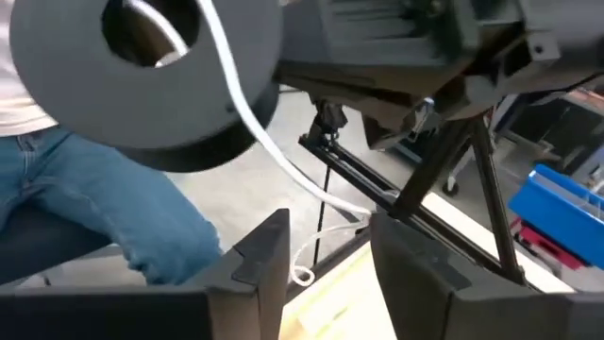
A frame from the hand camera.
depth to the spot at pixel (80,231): 61.7 centimeters
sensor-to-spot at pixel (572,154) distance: 240.6 centimeters
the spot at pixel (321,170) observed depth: 208.3 centimeters
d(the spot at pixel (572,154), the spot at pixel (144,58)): 318.2 centimeters
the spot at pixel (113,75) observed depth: 7.6 centimeters
